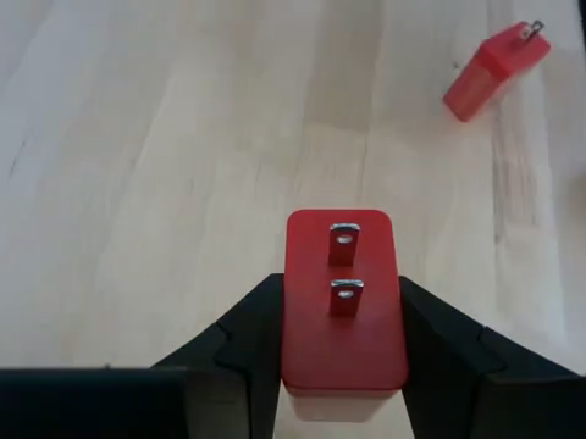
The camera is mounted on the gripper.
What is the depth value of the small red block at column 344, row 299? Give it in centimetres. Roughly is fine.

About 8 centimetres.

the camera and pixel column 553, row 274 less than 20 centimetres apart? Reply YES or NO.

NO.

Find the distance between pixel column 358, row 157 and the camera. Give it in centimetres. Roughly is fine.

About 27 centimetres.

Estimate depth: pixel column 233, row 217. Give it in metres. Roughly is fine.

About 0.24 metres.

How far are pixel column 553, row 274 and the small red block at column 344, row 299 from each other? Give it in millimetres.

About 237 millimetres.

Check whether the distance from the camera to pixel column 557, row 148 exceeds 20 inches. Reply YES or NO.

NO.

